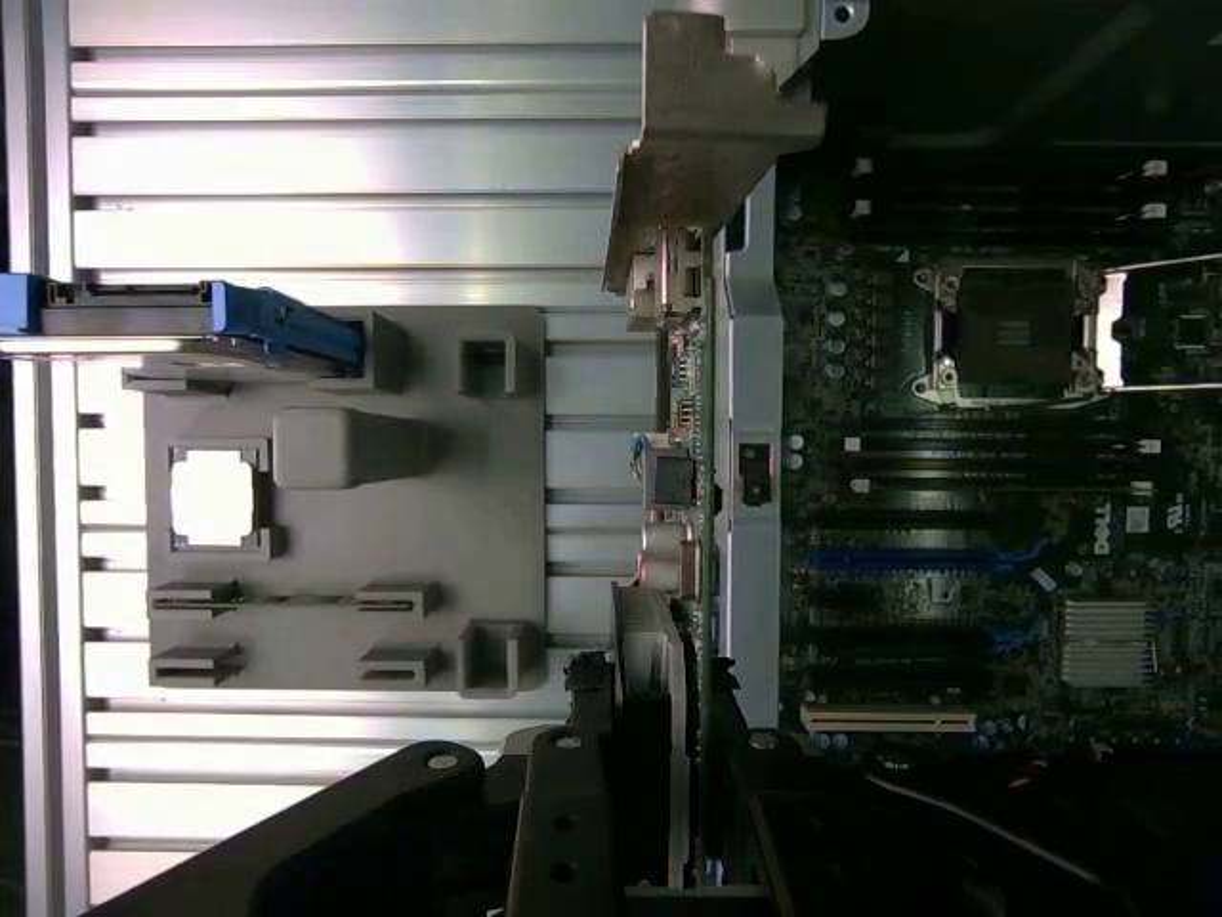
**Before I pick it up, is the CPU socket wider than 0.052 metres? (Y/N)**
Y

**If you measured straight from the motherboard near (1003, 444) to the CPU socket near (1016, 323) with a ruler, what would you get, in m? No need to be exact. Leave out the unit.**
0.06

